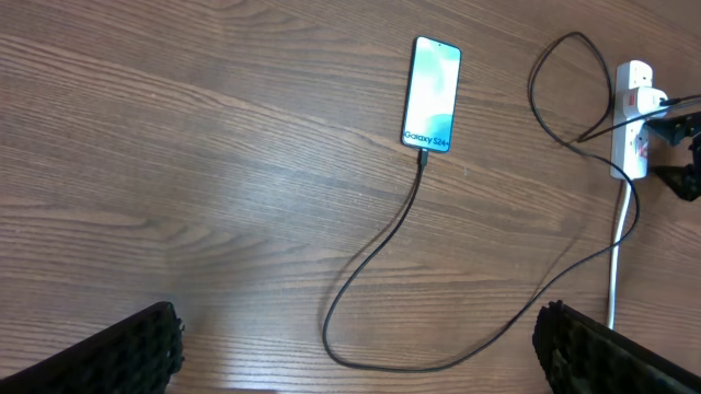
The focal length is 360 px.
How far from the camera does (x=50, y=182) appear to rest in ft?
1.206

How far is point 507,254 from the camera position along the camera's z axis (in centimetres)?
55.5

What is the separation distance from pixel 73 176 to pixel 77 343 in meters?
0.177

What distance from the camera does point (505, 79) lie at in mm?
554

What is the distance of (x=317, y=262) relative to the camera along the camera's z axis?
0.458 meters

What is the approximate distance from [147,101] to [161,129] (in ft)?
0.113

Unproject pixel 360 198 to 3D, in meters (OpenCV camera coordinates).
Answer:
(0.013, 0.001, 0.477)

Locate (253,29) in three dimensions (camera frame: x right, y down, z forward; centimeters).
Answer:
(-12.0, -20.6, 43.3)

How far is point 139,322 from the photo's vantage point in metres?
0.079

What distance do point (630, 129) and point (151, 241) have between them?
75.5 cm

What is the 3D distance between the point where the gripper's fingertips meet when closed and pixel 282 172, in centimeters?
36.5

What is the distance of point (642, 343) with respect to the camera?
0.655 metres

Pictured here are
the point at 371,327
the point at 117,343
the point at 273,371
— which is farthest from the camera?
the point at 371,327

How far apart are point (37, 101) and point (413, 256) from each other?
1.546 feet

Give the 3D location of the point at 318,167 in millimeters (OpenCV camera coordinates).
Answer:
(-43, -38, 458)

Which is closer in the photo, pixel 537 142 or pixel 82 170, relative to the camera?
pixel 82 170

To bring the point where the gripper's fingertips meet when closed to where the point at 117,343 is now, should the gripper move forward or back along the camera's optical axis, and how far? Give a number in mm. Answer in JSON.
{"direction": "back", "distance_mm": 23}

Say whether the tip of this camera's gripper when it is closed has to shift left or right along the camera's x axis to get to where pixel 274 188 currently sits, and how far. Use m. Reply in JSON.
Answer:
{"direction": "left", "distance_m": 0.094}

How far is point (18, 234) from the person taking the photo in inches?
14.13

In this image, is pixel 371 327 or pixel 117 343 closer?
pixel 117 343

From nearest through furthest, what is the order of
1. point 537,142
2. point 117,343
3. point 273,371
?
point 117,343, point 273,371, point 537,142

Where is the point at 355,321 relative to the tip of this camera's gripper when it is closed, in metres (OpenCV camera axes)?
(0.006, 0.132, 0.380)

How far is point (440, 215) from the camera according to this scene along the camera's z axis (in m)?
0.517

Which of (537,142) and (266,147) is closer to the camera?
(266,147)

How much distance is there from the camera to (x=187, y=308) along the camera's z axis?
41.0 cm

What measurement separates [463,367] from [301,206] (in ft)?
1.128

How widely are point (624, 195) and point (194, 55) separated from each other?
724 millimetres
